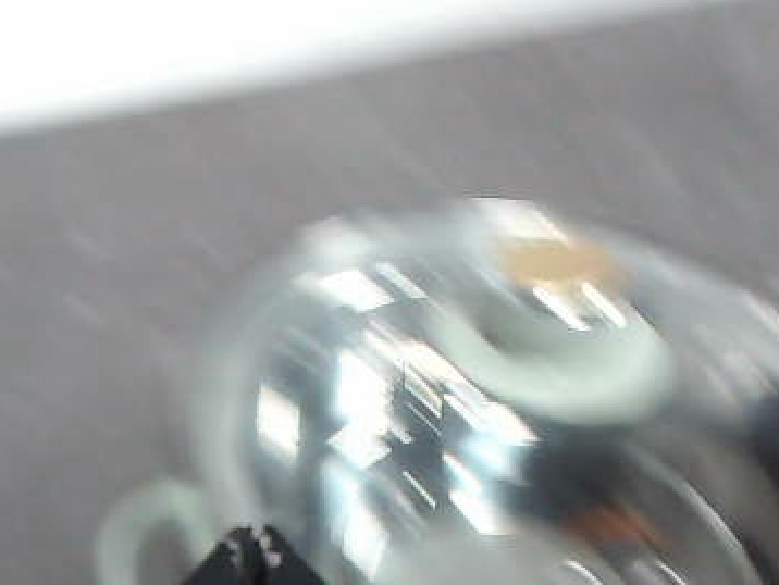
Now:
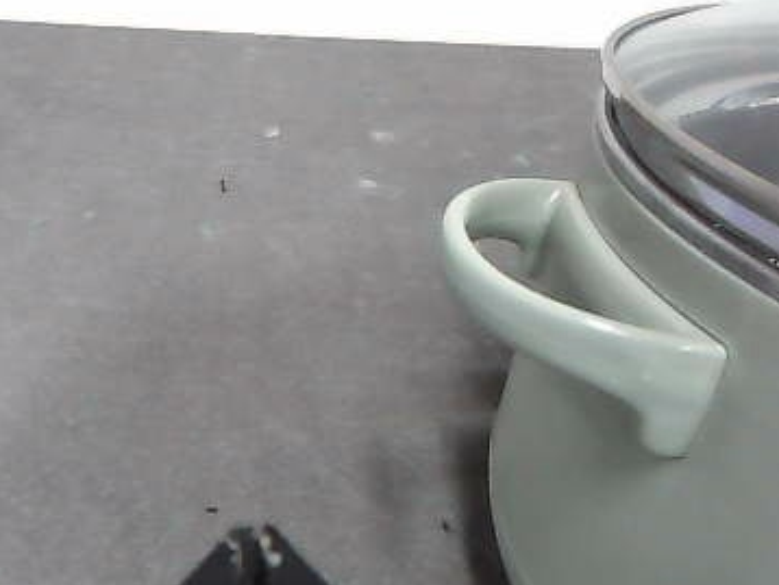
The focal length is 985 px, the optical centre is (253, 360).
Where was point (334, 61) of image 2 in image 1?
[42, 162]
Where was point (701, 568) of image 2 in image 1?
out of view
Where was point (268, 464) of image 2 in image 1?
out of view
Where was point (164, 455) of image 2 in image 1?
out of view
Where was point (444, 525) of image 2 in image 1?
out of view
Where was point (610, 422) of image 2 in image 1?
out of view
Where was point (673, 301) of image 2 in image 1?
out of view
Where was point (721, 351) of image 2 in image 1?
out of view
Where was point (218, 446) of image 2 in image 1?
out of view
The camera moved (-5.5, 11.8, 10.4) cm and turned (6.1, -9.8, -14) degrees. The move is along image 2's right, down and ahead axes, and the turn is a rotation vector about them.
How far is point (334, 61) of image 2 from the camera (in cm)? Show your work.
In image 1: (42, 162)
Lens distortion: small
With the camera's turn undone = (42, 162) rotated by (-6.1, 9.8, 14) degrees = (254, 248)
Shift in y = 248 - 61 = 187 px
Pixels from centre = 248 - 360 = -112 px
Depth = (focal length * move down - pixels from centre * move ahead) / shift = (985 * 11.8 - (-112) * 10.4) / 187 = (11623 - (-1164.8)) / 187 = 12787.8 / 187 = 68.4 cm
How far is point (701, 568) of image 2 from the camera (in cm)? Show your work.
In image 1: out of view, so can't triangulate
Depth by eye ≈ 18.7 cm
